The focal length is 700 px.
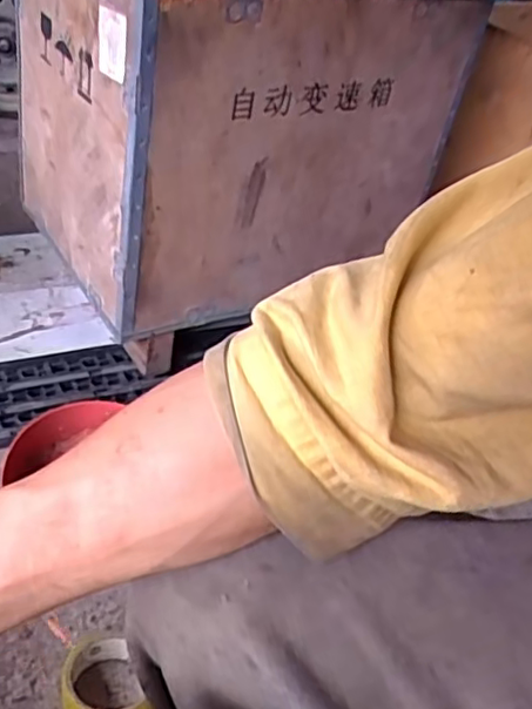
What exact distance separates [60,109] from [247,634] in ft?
2.845

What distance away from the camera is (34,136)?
1.117 m

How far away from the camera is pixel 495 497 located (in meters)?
0.298

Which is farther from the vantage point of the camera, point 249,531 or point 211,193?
point 211,193

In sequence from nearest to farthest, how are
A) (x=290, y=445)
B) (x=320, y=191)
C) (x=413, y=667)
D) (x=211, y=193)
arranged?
1. (x=290, y=445)
2. (x=413, y=667)
3. (x=211, y=193)
4. (x=320, y=191)

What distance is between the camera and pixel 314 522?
312 millimetres

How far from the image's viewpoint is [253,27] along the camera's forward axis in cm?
81.1

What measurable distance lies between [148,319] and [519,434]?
0.776 meters

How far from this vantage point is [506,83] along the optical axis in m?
1.335

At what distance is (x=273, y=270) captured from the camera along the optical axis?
43.39 inches

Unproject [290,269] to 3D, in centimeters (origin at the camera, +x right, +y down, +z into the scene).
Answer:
(3.9, -13.8, 112.3)

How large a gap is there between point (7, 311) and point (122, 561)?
99.7 cm

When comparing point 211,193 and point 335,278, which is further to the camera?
point 211,193

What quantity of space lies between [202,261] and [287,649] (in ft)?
2.490

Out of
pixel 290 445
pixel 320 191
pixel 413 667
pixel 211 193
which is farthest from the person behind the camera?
pixel 320 191

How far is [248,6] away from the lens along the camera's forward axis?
791mm

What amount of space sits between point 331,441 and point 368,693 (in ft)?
0.407

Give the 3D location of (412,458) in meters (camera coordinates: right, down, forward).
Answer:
(0.058, 0.041, 0.284)

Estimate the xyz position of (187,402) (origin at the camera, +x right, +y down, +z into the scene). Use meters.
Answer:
(-0.035, 0.021, 0.307)

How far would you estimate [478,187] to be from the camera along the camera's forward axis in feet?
0.984

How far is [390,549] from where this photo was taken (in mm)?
340

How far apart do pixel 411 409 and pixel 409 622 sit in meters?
0.100

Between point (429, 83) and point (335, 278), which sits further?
point (429, 83)
